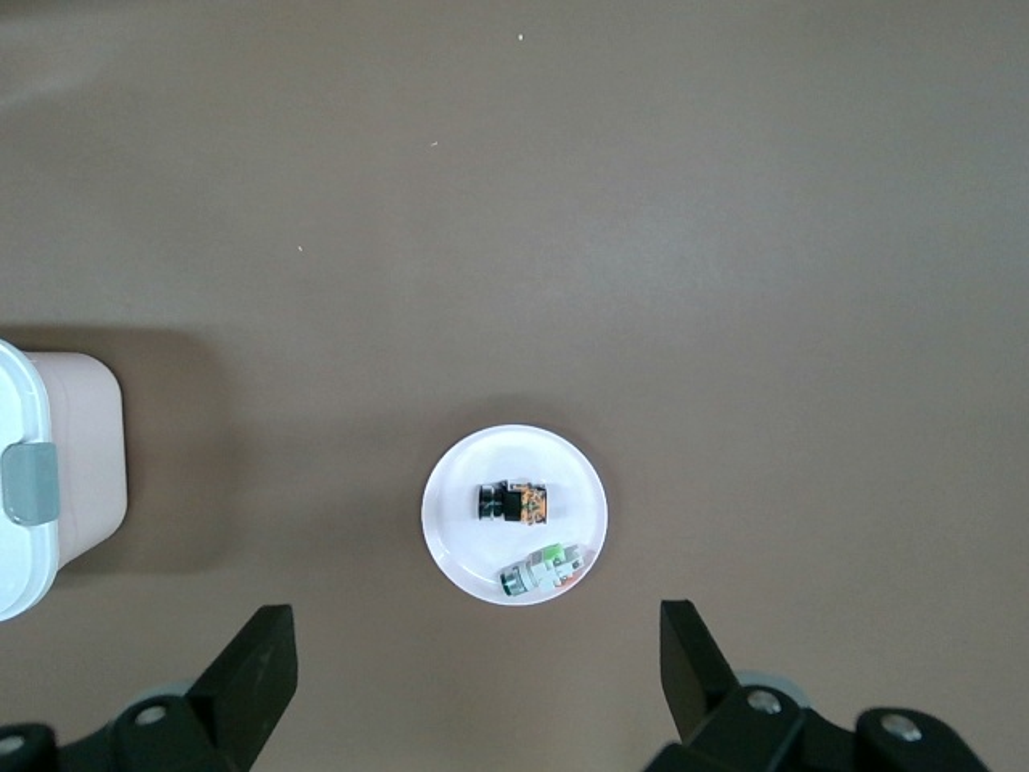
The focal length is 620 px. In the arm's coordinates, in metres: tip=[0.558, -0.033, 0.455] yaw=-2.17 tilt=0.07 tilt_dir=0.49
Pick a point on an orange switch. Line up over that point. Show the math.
Orange switch: pixel (515, 505)
Going straight down, the gripper lands at: (529, 408)
Error right in the image ~ -0.013 m
Error up in the image ~ -0.090 m
Image right, in the arm's axes = (cos(yaw), sin(yaw)) = (cos(-2.17), sin(-2.17)) = (-0.564, -0.826)
Image up, in the arm's axes = (-sin(yaw), cos(yaw)) = (0.826, -0.564)
Move = error right * image right + error up * image up = -0.013 * (-0.564, -0.826) + (-0.090) * (0.826, -0.564) = (-0.067, 0.061) m
Goal = tip + move = (0.558, -0.033) + (-0.067, 0.061) = (0.491, 0.028) m
Distance to move = sqrt((-0.067)**2 + 0.061**2) = 0.091 m
Lined up already (within 0.02 m)? 0.091 >= 0.02, so no
